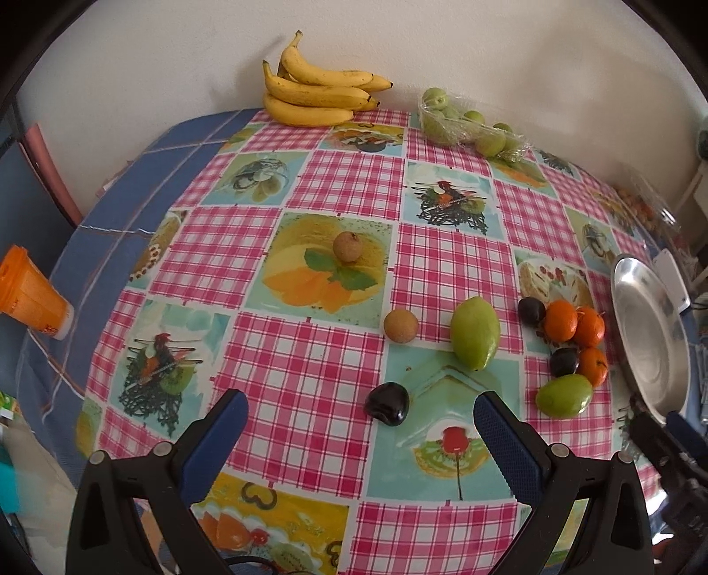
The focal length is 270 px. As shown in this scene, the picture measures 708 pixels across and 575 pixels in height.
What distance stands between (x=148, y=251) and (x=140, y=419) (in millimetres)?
190

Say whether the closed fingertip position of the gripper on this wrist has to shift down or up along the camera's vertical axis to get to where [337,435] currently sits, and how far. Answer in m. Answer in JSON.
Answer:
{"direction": "down", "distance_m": 0.048}

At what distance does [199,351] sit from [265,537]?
0.151 meters

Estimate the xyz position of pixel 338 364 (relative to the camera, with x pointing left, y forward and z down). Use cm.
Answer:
(1.5, 19.3, 3.8)

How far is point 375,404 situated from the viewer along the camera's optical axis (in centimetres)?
16.3

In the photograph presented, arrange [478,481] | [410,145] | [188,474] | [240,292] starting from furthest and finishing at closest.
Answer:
[410,145] > [240,292] > [478,481] > [188,474]

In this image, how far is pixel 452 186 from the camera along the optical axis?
0.291 metres

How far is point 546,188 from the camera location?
1.009 ft

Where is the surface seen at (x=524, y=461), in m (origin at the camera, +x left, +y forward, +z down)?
(-0.050, 0.061, 0.045)

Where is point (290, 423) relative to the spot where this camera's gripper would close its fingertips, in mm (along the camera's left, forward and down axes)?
(47, 40, 42)

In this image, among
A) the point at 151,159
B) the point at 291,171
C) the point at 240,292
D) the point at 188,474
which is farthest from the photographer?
the point at 151,159

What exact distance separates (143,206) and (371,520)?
457 millimetres

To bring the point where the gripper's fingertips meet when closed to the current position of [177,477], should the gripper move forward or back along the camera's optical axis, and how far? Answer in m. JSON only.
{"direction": "back", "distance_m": 0.078}

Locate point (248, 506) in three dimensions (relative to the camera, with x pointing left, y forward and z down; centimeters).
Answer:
(7.5, 14.0, 13.4)

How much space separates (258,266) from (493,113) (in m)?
0.481

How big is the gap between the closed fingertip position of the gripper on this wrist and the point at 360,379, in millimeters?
59

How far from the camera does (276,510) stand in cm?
14.1

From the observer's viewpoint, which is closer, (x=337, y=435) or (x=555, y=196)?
(x=337, y=435)

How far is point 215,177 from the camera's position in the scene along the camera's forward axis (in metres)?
0.299

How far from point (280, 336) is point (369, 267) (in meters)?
0.095

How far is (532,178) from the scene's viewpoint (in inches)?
12.51

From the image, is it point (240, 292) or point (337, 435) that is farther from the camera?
point (240, 292)

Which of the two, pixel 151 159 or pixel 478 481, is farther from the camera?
pixel 151 159

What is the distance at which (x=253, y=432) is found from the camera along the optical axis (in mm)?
166

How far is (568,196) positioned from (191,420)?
0.547 metres

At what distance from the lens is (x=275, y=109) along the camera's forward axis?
1.121 feet

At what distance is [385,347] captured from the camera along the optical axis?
199 millimetres
